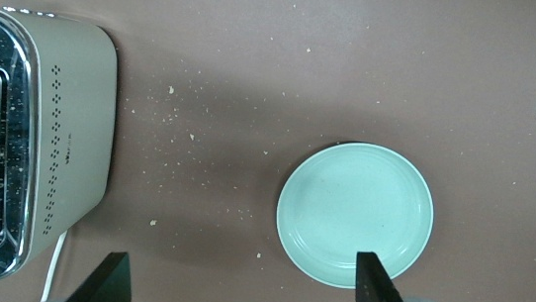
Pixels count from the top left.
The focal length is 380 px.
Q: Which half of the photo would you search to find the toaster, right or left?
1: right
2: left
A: 2
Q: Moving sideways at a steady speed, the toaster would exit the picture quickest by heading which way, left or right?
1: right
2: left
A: 2
